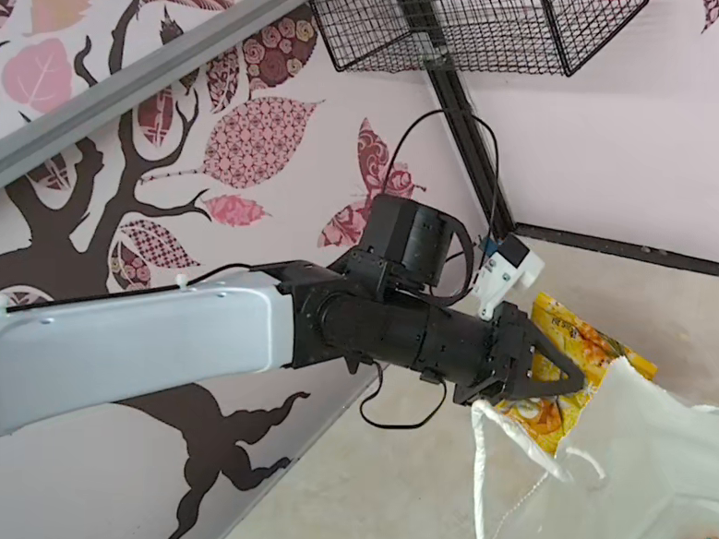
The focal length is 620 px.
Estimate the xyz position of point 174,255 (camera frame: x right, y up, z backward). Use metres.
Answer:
(-0.198, 0.017, -0.778)

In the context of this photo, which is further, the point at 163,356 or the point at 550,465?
the point at 163,356

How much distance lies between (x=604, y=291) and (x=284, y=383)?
44.1 cm

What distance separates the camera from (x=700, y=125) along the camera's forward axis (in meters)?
0.643

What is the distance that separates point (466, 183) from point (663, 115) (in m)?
0.365

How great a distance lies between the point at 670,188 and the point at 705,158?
72 mm

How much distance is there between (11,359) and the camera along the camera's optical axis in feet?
1.281

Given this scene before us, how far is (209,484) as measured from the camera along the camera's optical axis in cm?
84.9

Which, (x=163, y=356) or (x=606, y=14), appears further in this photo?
(x=606, y=14)

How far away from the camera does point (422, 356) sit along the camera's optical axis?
511 mm

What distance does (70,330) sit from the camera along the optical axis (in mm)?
406

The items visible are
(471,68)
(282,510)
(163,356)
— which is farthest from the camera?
(282,510)

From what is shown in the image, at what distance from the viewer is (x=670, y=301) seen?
2.305 feet

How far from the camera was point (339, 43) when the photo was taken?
0.808 metres

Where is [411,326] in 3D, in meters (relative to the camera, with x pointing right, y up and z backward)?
(0.046, -0.042, -0.508)

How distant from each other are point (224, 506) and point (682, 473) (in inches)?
25.18

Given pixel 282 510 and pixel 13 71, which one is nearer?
pixel 13 71

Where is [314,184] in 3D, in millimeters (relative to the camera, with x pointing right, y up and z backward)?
(-50, 107, -853)

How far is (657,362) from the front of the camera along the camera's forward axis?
2.113ft

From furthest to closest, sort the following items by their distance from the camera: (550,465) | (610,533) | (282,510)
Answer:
(282,510) > (610,533) > (550,465)

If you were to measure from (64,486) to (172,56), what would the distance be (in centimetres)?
44.6

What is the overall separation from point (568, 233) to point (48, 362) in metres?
0.720

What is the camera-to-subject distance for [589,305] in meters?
0.768
